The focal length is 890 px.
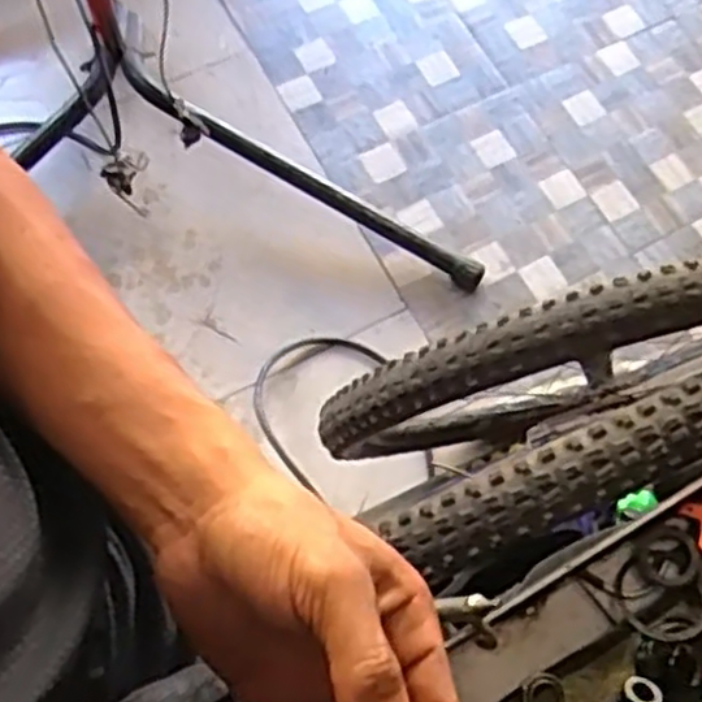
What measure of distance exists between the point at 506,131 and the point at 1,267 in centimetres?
134.5

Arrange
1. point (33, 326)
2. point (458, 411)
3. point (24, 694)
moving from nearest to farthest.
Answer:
point (24, 694)
point (33, 326)
point (458, 411)

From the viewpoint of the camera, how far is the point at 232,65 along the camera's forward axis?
1633mm

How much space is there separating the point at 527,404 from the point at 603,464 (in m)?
0.61

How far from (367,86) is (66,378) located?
4.462ft

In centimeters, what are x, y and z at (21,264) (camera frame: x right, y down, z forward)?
(-14.0, -3.8, 39.0)

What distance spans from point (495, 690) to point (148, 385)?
258 mm

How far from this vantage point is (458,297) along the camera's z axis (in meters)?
1.48

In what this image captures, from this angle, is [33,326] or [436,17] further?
[436,17]

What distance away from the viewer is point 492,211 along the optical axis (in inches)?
61.34

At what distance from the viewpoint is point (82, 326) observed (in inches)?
15.22

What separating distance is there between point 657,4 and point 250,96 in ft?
2.73

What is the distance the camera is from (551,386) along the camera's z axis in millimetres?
1350

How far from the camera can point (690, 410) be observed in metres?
0.73

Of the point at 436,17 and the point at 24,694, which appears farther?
the point at 436,17

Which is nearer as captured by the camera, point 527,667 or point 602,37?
point 527,667

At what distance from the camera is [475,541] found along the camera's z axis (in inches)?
29.49

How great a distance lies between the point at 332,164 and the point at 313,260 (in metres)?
0.20

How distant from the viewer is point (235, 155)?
4.915 ft

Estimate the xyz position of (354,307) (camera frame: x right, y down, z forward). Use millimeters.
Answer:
(8, -75, 1464)

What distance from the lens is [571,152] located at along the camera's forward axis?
1.59 metres

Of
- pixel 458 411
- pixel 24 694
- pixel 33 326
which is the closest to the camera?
pixel 24 694

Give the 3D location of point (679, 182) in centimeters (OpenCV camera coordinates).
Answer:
(60.5, -31.1, 158.1)
